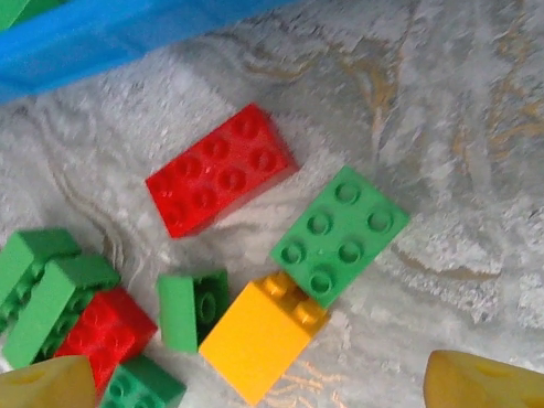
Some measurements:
[request] Seen from the wrist camera, is moving the orange-yellow brick at pixel column 272, row 321 toward the green brick at pixel column 0, row 297 a move to the right or to the left?
[reply] Left
[request] To get to the green brick at pixel column 0, row 297, must the green lego at pixel column 348, row 225 move right or left in the picture?
[reply] Left
[request] Is the green lego at pixel column 348, row 225 too wide to fit between gripper fingers opened all the way to 0.7 inches? (yes/no)
[reply] Yes
[request] if the fingers only open to 3 inches, is the orange-yellow brick at pixel column 272, row 321 narrow enough for them? (yes/no)
[reply] Yes
[request] To put the green lego at pixel column 348, row 225 at the green brick at pixel column 0, row 297, which way in the frame must it move? Answer with up or down.
[reply] Down
[request] Which is it in the photo: is the orange-yellow brick at pixel column 272, row 321 up or down from the green lego at pixel column 348, row 225?
[reply] Down
